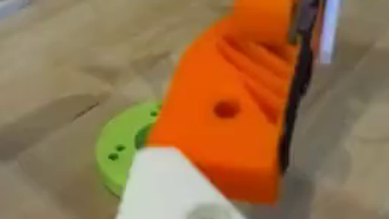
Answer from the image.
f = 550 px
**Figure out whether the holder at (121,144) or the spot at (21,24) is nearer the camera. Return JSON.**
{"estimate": "holder at (121,144)"}

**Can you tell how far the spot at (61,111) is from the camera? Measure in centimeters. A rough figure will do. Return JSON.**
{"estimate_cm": 44}

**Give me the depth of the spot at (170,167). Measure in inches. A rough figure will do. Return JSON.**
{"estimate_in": 5}

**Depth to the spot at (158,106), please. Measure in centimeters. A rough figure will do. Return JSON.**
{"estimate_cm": 41}

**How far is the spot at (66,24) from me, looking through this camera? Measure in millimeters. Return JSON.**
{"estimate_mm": 533}

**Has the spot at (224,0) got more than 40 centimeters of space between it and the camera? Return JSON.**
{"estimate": true}

